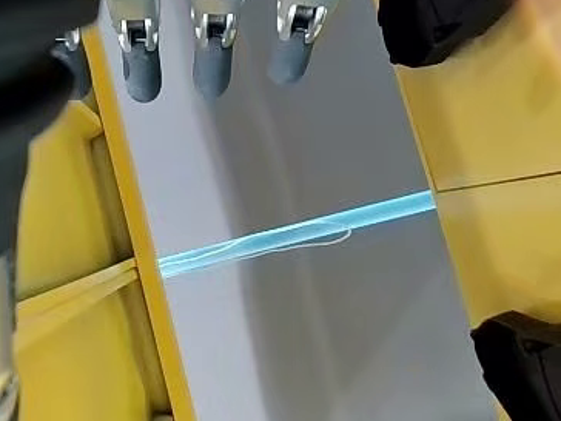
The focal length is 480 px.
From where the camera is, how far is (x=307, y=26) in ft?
0.55

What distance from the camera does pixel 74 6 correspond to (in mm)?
55

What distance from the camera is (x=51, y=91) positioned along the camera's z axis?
0.06 metres

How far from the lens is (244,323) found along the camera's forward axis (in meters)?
0.84

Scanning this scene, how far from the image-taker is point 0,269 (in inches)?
2.65

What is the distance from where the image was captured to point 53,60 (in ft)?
0.20

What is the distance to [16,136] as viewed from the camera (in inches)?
2.22

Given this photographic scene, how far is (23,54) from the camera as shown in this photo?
5.3 centimetres

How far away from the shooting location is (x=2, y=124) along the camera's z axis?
0.177 ft
